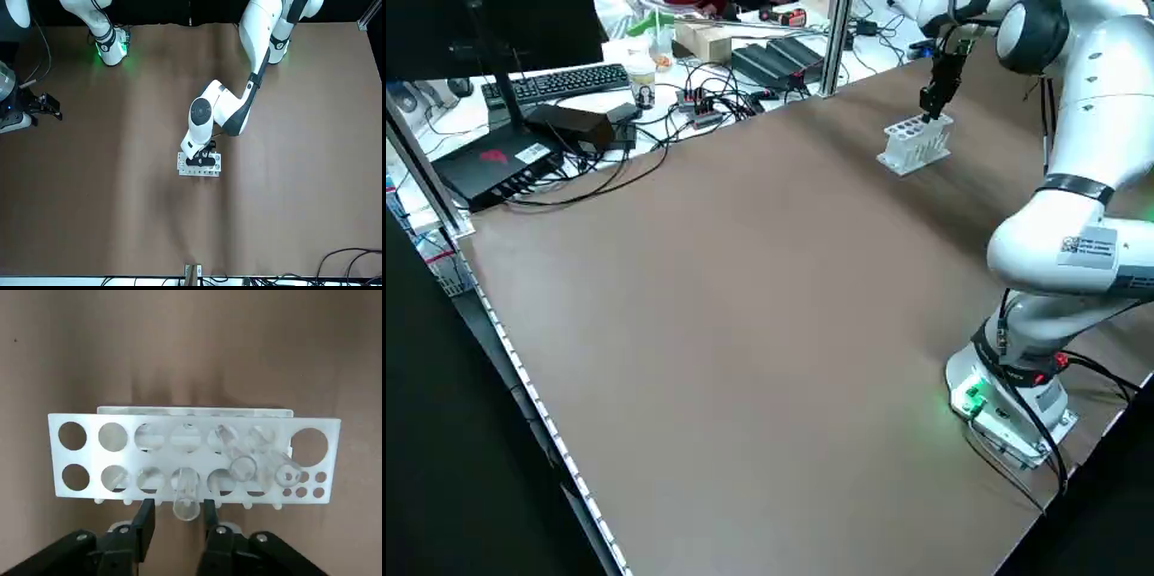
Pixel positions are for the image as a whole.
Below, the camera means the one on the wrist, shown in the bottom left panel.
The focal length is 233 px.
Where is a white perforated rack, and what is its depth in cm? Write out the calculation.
Position in the image: (132, 454)
Edge pixels: (52, 452), (335, 460)
Size in the image = √((335 - 52)² + (460 - 452)²) = 283 px
True size ≈ 22.1 cm
Depth = focal length × true size / size in the image = 233 × 22.1 / 283 = 18.2 cm
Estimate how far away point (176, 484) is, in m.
0.182
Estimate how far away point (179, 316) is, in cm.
24.9
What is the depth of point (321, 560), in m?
0.302
